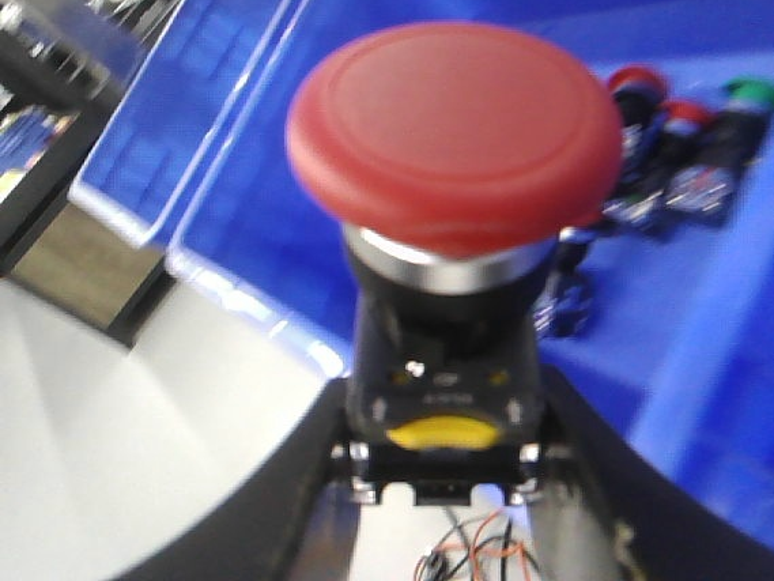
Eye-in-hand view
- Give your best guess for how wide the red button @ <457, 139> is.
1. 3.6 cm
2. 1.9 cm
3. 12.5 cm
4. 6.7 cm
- 1
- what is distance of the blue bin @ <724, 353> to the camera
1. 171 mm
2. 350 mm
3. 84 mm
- 1
